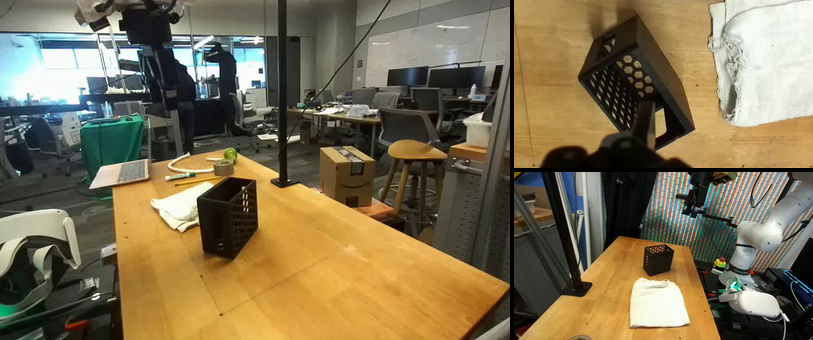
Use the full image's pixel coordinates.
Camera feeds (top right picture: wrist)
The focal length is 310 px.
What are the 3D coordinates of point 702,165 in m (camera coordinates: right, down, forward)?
(0.073, 0.152, 0.587)

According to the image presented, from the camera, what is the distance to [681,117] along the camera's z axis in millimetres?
379

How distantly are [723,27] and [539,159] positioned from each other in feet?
1.25

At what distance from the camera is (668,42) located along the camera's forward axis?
18.81 inches

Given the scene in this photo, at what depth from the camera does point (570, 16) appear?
1.480 ft

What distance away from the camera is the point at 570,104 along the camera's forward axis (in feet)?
1.68

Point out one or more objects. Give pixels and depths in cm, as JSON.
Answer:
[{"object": "white towel", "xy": [786, 59], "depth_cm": 49.3}]

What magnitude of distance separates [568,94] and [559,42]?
0.286 ft

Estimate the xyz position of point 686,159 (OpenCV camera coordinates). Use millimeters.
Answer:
(43, 138, 579)

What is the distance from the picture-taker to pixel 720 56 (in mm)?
483

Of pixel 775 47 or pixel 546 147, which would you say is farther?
pixel 546 147

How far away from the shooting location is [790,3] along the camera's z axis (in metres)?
0.45

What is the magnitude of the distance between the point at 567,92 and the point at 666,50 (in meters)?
0.17

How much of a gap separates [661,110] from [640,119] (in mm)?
390

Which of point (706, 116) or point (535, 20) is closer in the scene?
point (535, 20)

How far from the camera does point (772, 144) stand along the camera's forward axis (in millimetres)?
579

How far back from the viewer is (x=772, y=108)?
516 millimetres

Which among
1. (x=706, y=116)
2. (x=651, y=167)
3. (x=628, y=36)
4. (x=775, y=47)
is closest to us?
(x=651, y=167)
